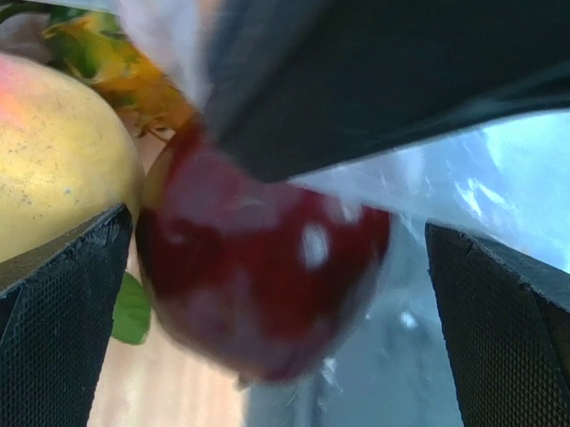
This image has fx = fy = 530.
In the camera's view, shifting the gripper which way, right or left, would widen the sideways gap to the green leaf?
right
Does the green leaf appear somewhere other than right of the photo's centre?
yes
